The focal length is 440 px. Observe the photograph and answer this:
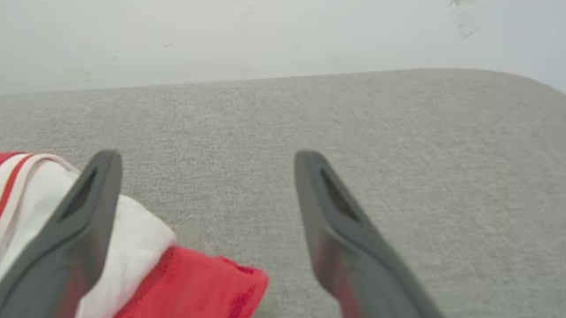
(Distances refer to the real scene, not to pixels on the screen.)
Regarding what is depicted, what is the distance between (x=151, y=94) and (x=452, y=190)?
242 millimetres

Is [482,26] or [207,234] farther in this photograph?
[482,26]

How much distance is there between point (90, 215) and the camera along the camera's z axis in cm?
8.0

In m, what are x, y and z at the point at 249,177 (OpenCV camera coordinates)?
(-0.020, 0.011, 0.261)

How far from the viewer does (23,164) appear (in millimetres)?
168

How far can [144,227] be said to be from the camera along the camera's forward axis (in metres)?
0.167

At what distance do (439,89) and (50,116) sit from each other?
32.1cm

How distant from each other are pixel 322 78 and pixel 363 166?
0.148m

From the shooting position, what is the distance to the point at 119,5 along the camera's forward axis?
48.1 centimetres

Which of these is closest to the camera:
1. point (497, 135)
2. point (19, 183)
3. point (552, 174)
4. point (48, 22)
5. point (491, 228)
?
point (19, 183)

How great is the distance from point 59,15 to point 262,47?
0.826 feet

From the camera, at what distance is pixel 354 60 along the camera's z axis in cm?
58.2

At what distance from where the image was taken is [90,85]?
531 millimetres

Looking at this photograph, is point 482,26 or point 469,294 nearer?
point 469,294

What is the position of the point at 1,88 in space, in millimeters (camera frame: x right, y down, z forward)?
(-366, -92, 506)

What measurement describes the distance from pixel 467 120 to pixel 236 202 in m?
0.193

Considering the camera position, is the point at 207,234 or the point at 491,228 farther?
the point at 491,228

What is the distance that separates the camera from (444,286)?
0.696ft

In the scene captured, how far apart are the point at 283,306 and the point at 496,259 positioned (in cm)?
10.8

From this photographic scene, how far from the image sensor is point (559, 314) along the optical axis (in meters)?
0.206

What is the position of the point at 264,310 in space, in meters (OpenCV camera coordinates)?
(-0.008, 0.065, 0.190)

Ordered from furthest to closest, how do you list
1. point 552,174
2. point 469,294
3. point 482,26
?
point 482,26 > point 552,174 > point 469,294

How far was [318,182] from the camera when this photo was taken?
98mm
